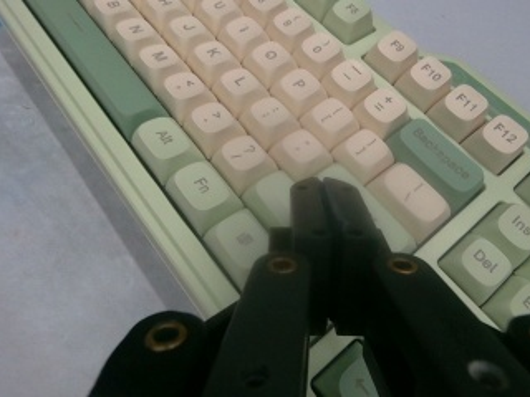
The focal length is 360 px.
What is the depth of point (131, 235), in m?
0.14
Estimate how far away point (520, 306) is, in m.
0.11
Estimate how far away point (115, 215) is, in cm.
13.9
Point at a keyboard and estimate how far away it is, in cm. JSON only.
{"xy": [229, 98], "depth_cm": 13.8}
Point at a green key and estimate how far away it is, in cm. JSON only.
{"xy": [421, 148], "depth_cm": 13.2}
